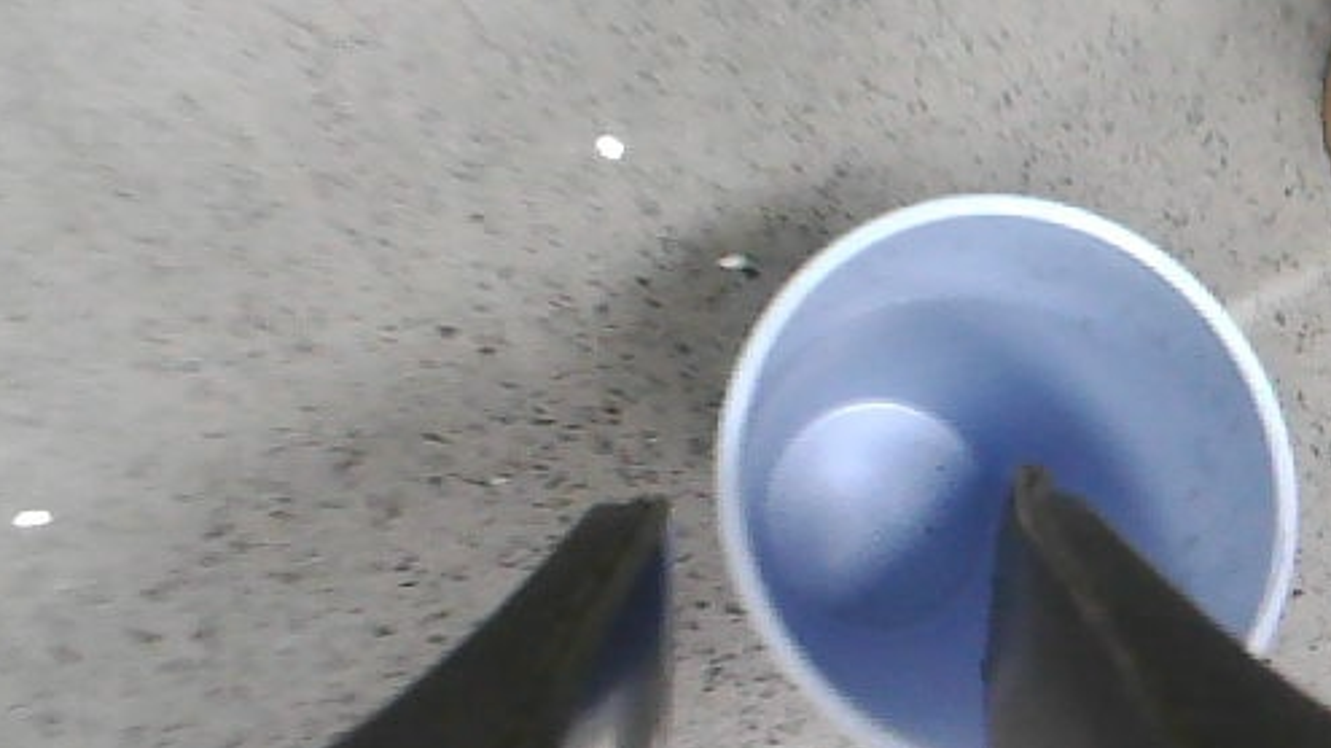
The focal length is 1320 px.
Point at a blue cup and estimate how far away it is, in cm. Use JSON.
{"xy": [974, 337], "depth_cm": 23.4}
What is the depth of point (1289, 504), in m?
0.177
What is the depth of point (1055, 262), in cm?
19.3
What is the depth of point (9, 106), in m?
0.270
